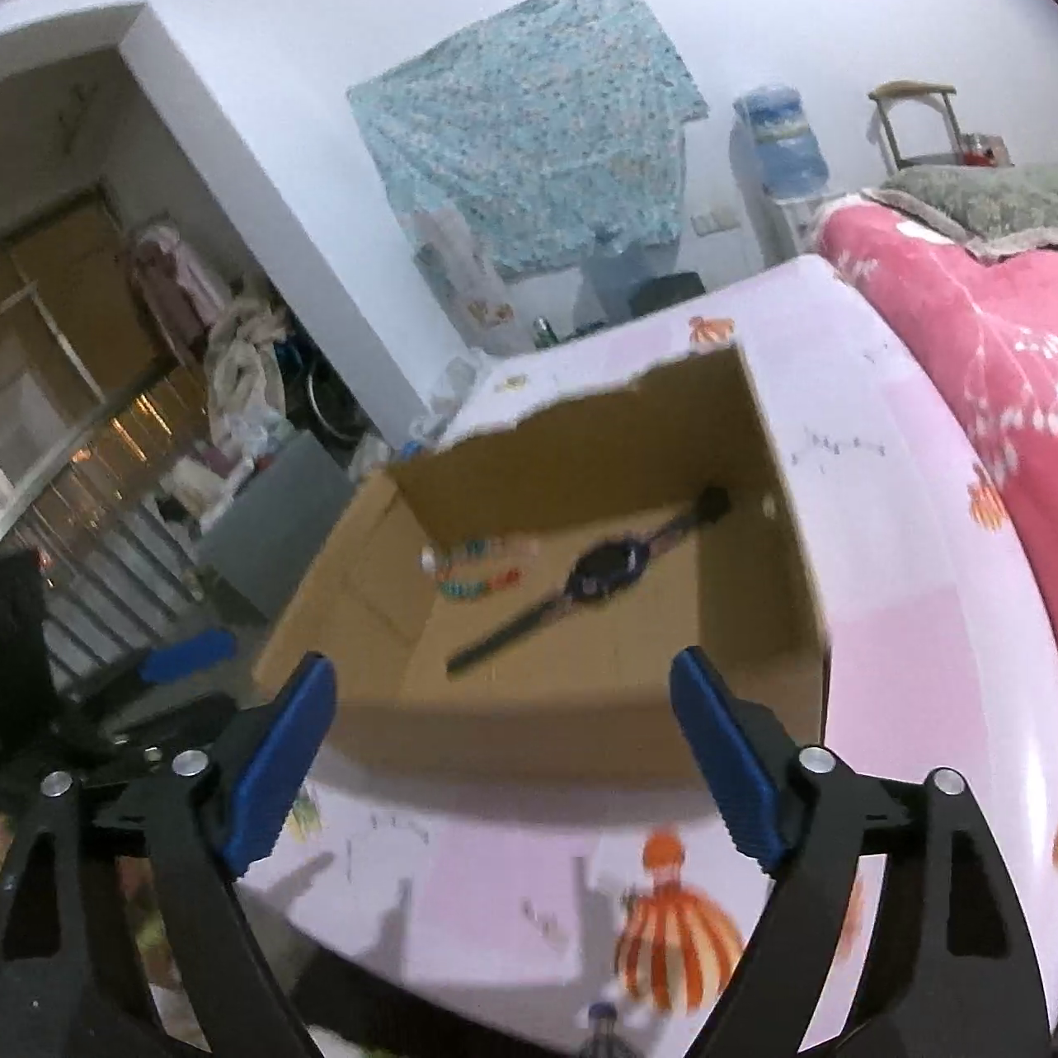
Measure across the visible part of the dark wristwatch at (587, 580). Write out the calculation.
Real span: about 19.2 cm
Endpoints: (451, 657), (729, 500)
Span in pixels = sqrt((729 - 451)^2 + (657 - 500)^2) = 319 px
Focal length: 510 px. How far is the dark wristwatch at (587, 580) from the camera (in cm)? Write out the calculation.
Depth = focal length * real span / span in pixels = 510 * 19.2 / 319 = 30.7 cm
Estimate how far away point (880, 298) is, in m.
0.310
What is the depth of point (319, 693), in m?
0.099
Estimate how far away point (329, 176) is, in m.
1.233
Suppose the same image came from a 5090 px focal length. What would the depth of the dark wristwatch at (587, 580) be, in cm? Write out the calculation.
Depth = focal length * real span / span in pixels = 5090 * 19.2 / 319 = 306.4 cm
